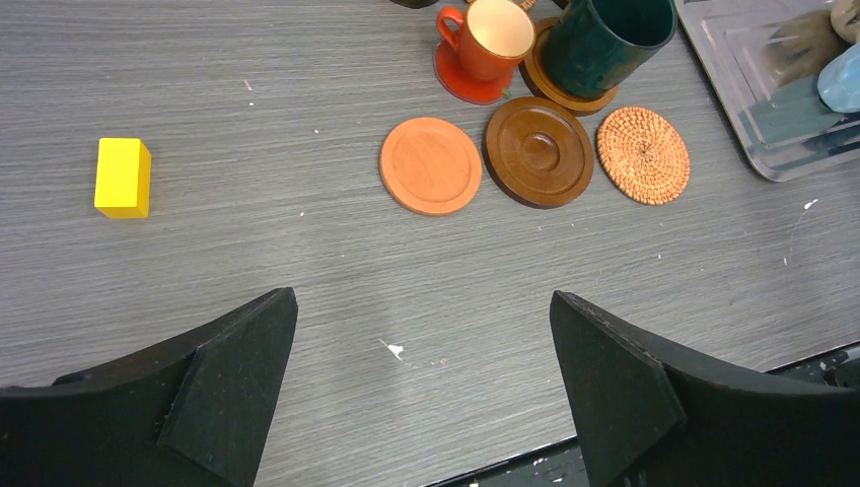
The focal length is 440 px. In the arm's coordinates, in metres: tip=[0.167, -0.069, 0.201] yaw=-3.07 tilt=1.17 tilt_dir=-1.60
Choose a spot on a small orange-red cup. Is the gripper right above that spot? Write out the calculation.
Small orange-red cup: at (491, 40)
Going straight down, the gripper lands at: (361, 340)
Offset right in the picture ≈ 0.088 m
Offset up in the picture ≈ 0.240 m
Picture right, in the arm's axes = (cos(yaw), sin(yaw)) = (cos(-3.07), sin(-3.07)) = (-0.997, -0.072)
Picture up, in the arm's axes = (-sin(yaw), cos(yaw)) = (0.072, -0.997)
Move = offset right * picture right + offset up * picture up = 0.088 * (-0.997, -0.072) + 0.240 * (0.072, -0.997) = (-0.070, -0.246) m
New position = tip + move = (0.167, -0.069) + (-0.070, -0.246) = (0.097, -0.315) m
Length of the move = sqrt((-0.070)^2 + (-0.246)^2) = 0.256 m
Lined up (within 0.02 m)? 0.256 >= 0.02, so no
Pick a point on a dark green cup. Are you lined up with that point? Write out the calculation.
Dark green cup: at (617, 43)
Going straight down, the gripper lands at: (361, 340)
Offset right in the picture ≈ 0.185 m
Offset up in the picture ≈ 0.233 m
Picture right, in the arm's axes = (cos(yaw), sin(yaw)) = (cos(-3.07), sin(-3.07)) = (-0.997, -0.072)
Picture up, in the arm's axes = (-sin(yaw), cos(yaw)) = (0.072, -0.997)
Move = offset right * picture right + offset up * picture up = 0.185 * (-0.997, -0.072) + 0.233 * (0.072, -0.997) = (-0.168, -0.246) m
New position = tip + move = (0.167, -0.069) + (-0.168, -0.246) = (-0.001, -0.315) m
Length of the move = sqrt((-0.168)^2 + (-0.246)^2) = 0.298 m
Lined up (within 0.02 m)? 0.298 >= 0.02, so no
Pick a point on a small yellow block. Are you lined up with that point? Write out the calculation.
Small yellow block: at (124, 169)
Going straight down, the gripper lands at: (361, 340)
Offset right in the picture ≈ -0.169 m
Offset up in the picture ≈ 0.107 m
Picture right, in the arm's axes = (cos(yaw), sin(yaw)) = (cos(-3.07), sin(-3.07)) = (-0.997, -0.072)
Picture up, in the arm's axes = (-sin(yaw), cos(yaw)) = (0.072, -0.997)
Move = offset right * picture right + offset up * picture up = -0.169 * (-0.997, -0.072) + 0.107 * (0.072, -0.997) = (0.176, -0.095) m
New position = tip + move = (0.167, -0.069) + (0.176, -0.095) = (0.343, -0.164) m
Length of the move = sqrt(0.176^2 + (-0.095)^2) = 0.200 m
Lined up (within 0.02 m)? 0.200 >= 0.02, so no
